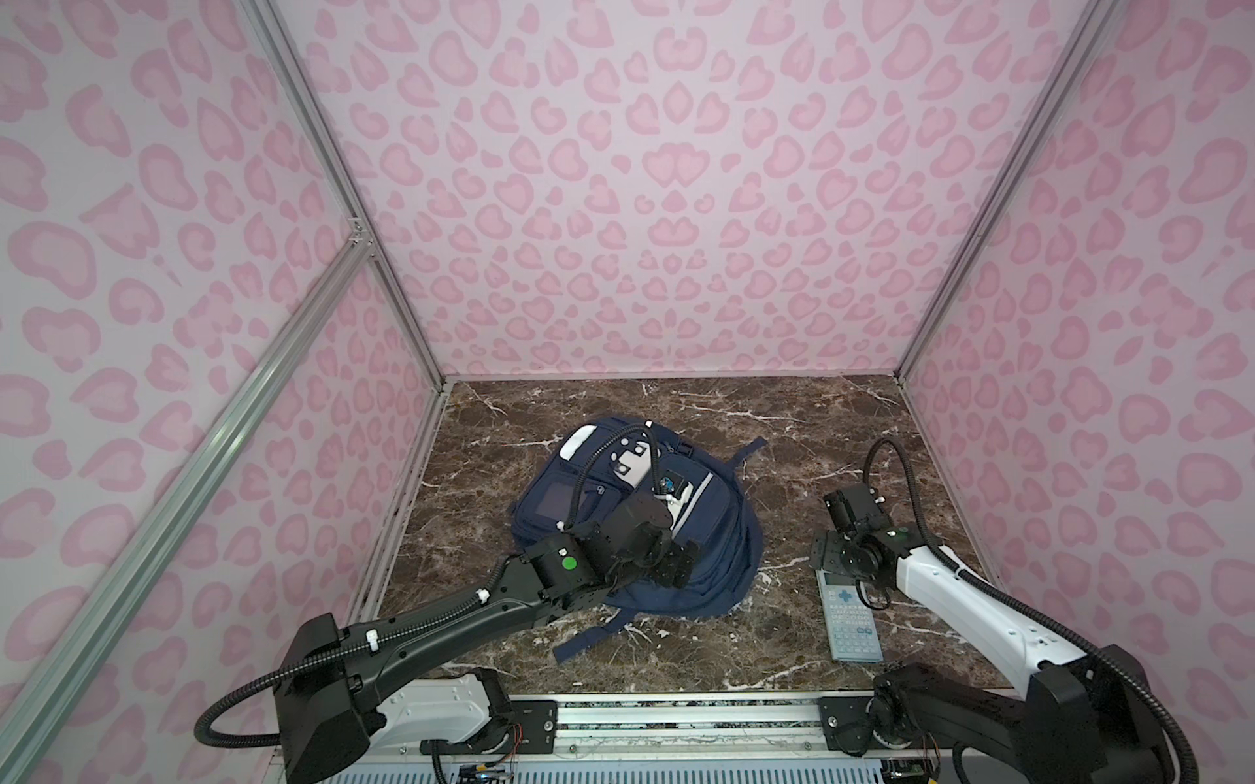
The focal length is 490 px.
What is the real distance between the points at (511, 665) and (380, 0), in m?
1.037
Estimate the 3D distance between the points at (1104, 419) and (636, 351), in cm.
87.5
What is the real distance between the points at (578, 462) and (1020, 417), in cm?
83.4
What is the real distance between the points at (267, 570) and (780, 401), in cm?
103.3
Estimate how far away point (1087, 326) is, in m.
0.765
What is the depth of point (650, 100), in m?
0.814
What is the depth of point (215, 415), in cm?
64.2
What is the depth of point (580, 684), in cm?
79.0
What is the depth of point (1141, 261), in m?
0.682
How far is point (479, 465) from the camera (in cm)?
106.8
